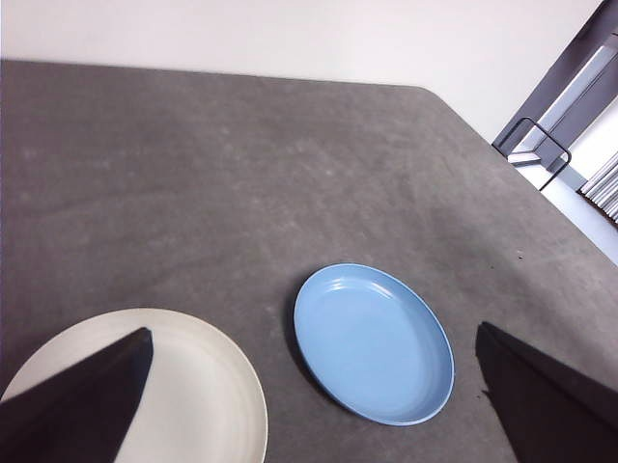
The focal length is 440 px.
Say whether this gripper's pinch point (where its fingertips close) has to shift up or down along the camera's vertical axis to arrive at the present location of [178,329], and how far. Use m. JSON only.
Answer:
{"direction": "down", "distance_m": 0.063}

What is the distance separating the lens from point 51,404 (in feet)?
0.272

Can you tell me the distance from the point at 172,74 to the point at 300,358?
21.08 inches

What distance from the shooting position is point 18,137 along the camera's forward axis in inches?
20.41

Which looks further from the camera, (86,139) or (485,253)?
(485,253)

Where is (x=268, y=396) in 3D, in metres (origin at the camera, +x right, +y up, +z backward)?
(-0.046, -0.160, -0.425)

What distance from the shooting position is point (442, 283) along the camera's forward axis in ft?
2.150

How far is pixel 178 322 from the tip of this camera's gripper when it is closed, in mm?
326

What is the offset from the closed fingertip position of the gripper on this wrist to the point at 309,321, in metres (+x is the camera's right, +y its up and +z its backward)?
(-0.009, -0.072, -0.371)

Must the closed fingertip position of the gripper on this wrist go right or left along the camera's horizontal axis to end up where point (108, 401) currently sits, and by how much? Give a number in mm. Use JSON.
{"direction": "left", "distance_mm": 48}

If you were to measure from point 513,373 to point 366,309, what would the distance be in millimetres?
449

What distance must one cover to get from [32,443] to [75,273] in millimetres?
400

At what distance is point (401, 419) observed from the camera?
448 millimetres

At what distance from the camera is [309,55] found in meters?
0.901

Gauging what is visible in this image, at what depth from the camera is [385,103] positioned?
1020mm

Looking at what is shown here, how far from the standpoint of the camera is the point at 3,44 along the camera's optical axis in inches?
23.12

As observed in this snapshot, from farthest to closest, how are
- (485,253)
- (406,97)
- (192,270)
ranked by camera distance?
(406,97), (485,253), (192,270)

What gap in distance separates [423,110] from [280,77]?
383mm

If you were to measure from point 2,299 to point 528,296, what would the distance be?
706mm

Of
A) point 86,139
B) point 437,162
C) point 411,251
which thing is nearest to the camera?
point 86,139

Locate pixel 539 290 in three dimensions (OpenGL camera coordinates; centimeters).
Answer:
(37.5, -9.9, -74.2)

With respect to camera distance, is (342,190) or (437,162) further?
(437,162)

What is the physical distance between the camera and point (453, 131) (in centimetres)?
106.5

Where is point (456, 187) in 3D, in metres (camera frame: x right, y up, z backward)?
(0.279, 0.089, -0.877)

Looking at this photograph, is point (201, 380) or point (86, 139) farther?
point (86, 139)

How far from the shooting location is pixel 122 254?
1.533ft

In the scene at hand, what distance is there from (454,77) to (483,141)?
0.872 feet
